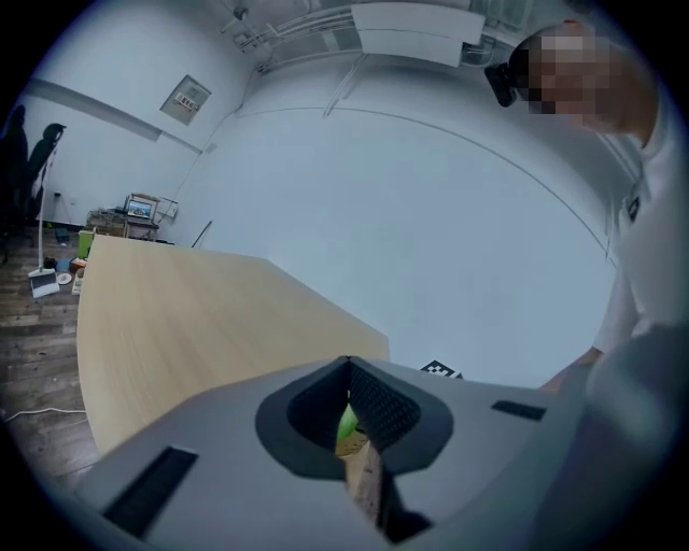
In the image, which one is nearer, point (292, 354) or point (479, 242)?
point (292, 354)

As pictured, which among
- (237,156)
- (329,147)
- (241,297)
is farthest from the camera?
(237,156)

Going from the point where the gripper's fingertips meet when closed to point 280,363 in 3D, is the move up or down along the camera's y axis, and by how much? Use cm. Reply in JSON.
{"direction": "down", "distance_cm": 16.3}

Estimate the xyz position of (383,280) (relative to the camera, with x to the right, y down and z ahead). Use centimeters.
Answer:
(22.2, 2.7, 89.6)

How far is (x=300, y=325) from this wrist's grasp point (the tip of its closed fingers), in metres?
0.507

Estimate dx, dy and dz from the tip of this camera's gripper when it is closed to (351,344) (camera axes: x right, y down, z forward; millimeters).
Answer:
(20, 221, 500)

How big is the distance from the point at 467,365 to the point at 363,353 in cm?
69.8

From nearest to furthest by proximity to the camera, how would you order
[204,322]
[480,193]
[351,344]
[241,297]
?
[204,322]
[241,297]
[351,344]
[480,193]

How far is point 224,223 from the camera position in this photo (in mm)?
1321

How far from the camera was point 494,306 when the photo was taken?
2.314 ft

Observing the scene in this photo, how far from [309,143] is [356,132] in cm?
38.1

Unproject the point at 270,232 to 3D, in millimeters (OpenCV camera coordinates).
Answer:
(-551, -320, 1138)

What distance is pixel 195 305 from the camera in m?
0.356

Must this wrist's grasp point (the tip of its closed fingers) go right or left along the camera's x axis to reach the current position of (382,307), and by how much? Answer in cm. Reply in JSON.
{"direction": "right", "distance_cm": 21.0}

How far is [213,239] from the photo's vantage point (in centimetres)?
136.7

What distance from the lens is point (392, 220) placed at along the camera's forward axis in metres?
0.883

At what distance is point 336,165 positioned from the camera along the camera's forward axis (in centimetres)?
98.9

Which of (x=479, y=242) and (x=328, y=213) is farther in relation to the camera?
(x=328, y=213)

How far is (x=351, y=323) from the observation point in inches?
32.12

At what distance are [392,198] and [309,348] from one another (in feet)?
2.899

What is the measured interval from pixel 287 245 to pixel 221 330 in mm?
829

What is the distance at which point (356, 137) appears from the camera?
0.948 m

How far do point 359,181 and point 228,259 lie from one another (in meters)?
0.897

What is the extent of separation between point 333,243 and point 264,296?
20.81 inches

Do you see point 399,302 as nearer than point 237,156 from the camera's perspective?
Yes

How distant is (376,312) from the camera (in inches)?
35.68

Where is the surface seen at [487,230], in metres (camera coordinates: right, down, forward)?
(0.800, -0.251, 0.721)
